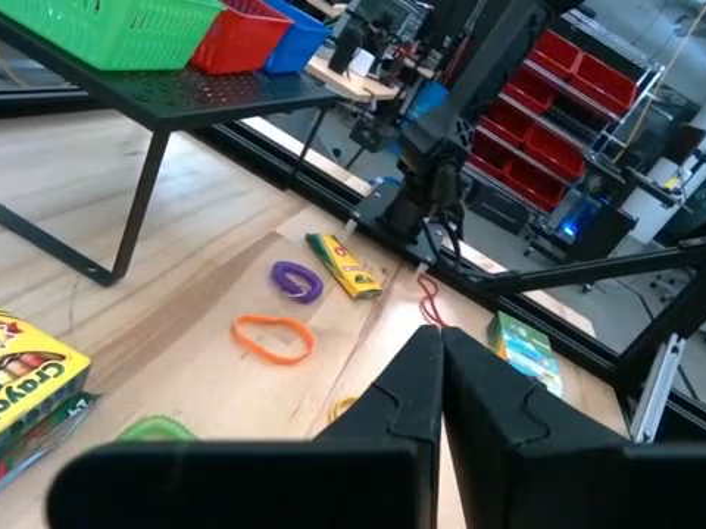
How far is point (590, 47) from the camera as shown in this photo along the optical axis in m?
3.67

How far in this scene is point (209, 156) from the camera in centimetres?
60.9

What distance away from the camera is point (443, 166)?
0.56m

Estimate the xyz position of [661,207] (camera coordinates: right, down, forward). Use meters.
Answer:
(2.524, -0.466, 3.662)

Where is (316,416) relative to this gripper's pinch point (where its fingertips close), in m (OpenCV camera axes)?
(-0.046, 0.089, 0.236)

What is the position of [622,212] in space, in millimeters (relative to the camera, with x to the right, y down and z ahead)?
(2121, -412, 3547)

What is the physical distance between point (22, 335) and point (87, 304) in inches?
2.80

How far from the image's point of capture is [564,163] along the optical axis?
3.78 m

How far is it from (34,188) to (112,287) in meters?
0.13

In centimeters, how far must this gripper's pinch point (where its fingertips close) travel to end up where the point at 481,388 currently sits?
3.6

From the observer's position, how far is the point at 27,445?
0.24m

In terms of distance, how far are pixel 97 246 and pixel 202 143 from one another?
27.7 cm

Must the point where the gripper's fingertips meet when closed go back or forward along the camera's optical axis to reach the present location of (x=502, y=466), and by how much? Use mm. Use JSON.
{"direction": "back", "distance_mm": 49}

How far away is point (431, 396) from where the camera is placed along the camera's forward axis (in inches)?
2.76

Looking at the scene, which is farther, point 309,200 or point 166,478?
point 309,200

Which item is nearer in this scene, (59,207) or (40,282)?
(40,282)

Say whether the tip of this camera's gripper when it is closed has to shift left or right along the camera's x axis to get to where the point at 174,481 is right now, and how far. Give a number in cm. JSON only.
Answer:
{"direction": "left", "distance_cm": 3.4}

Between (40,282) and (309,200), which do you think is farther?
(309,200)

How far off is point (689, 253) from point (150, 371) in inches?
22.23

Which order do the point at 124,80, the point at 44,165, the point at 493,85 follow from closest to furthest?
the point at 124,80 → the point at 44,165 → the point at 493,85

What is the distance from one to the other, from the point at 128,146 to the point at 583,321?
0.69 meters

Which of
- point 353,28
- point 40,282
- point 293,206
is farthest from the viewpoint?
point 353,28

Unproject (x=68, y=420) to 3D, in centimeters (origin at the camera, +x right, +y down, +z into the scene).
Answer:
(-14.7, 8.2, 26.0)

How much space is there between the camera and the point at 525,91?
3746mm

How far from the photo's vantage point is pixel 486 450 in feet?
0.22

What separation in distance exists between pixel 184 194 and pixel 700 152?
13.222ft

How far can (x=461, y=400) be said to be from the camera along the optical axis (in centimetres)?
7.9
